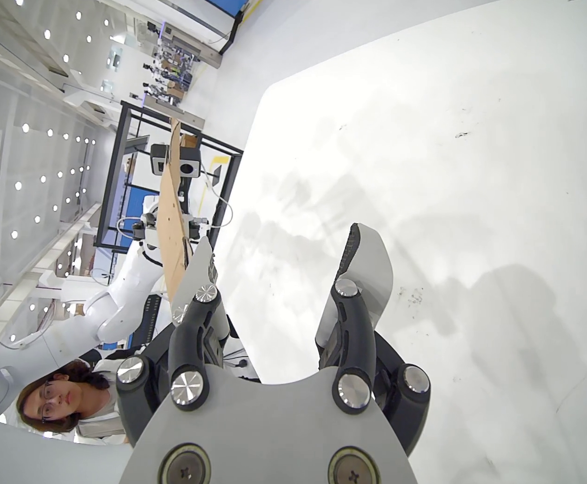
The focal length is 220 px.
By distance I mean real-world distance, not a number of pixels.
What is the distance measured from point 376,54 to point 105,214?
1314mm

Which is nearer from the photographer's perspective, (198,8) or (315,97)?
(315,97)

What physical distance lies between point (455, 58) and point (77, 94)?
586.3 cm

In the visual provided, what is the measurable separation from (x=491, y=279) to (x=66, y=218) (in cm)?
627.3

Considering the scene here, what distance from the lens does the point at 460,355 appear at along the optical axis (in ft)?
0.62

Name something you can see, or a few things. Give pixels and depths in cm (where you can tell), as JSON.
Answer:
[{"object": "worktop", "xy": [436, 160], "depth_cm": 22.9}, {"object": "carton", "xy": [171, 222]}]

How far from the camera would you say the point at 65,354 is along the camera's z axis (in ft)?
1.35

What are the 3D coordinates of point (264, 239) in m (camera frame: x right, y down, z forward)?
(-0.070, -0.006, 0.505)

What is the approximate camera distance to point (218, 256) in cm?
74.4

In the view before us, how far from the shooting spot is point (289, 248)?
0.42 m

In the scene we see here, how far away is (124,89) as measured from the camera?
392.5 cm

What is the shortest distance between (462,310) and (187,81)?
538.7cm

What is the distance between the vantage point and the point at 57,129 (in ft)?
11.75

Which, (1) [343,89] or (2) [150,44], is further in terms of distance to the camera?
(2) [150,44]

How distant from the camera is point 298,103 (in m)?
0.47

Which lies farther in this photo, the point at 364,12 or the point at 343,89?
the point at 364,12

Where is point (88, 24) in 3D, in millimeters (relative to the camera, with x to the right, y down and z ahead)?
(-3737, -3981, 3296)

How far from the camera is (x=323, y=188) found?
1.211ft
